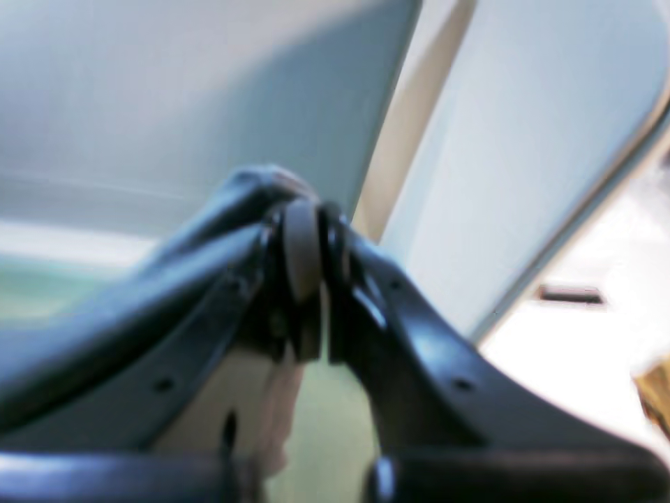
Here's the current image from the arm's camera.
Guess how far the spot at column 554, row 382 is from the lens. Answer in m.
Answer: 0.612 m
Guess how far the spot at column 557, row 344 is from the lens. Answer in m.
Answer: 0.674 m
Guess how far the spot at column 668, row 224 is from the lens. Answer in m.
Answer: 1.118 m
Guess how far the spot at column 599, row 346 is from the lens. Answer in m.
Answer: 0.695 m
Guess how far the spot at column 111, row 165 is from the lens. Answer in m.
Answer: 0.456 m
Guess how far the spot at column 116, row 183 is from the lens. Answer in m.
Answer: 0.473 m
